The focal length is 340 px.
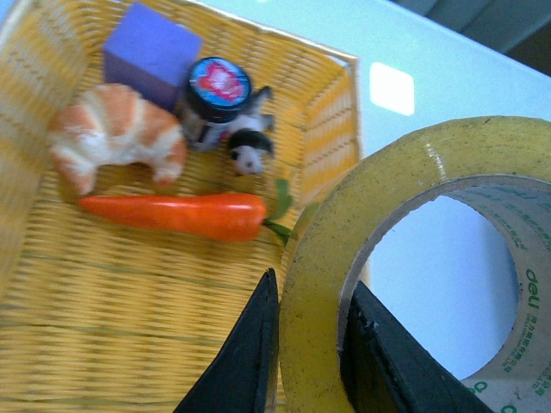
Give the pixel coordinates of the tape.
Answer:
[405,258]

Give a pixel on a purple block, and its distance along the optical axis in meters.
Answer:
(151,51), 0.259 meters

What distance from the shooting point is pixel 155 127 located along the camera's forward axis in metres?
0.27

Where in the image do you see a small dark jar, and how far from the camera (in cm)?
[211, 99], 24.5 cm

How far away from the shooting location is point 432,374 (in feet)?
0.20

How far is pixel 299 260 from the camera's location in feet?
0.28

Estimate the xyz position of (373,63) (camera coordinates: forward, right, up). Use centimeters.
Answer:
(46.3, 13.3, 20.1)

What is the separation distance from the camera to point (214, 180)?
1.025 ft

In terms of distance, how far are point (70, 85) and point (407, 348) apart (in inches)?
12.72

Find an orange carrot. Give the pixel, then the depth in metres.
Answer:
[176, 213], 0.266 metres

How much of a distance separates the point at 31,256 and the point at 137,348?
0.328 feet

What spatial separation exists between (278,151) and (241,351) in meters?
0.29

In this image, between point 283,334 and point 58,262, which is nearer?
point 283,334

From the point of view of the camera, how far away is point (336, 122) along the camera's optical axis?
1.115ft

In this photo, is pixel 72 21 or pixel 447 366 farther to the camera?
pixel 447 366

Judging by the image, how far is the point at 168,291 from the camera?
271 mm

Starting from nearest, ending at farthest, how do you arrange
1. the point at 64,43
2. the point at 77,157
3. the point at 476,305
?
the point at 77,157
the point at 64,43
the point at 476,305

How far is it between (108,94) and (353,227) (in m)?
0.23

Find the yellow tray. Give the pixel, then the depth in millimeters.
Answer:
[112, 317], 250 millimeters

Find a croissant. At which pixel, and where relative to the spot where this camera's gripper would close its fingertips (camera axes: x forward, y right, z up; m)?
(117, 133), offset (0.149, -0.125, 0.078)

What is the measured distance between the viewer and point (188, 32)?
0.917 ft

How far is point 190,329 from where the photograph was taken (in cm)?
26.7

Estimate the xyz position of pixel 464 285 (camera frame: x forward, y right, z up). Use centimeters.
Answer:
(39.4, 21.9, -8.5)
